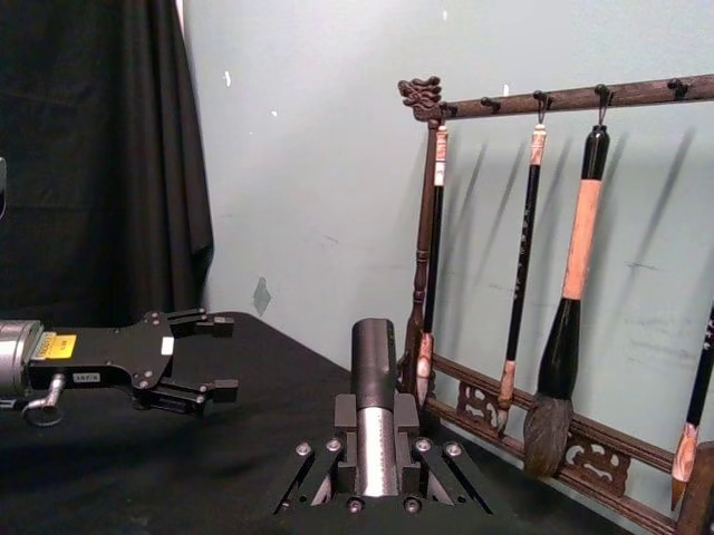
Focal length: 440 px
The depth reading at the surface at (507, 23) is 39.6 cm.
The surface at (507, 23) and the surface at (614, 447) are 36.2 cm apart.
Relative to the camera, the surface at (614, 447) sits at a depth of 30.4 cm.
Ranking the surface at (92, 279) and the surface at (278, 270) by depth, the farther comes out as the surface at (92, 279).
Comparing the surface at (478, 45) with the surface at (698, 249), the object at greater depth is the surface at (478, 45).
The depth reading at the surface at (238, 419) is 49.0 cm.
